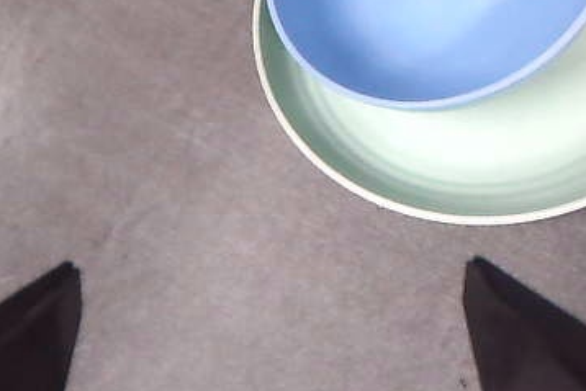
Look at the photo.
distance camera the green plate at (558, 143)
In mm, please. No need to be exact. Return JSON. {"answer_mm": 306}
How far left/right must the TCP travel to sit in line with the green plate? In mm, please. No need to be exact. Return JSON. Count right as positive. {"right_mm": 118}
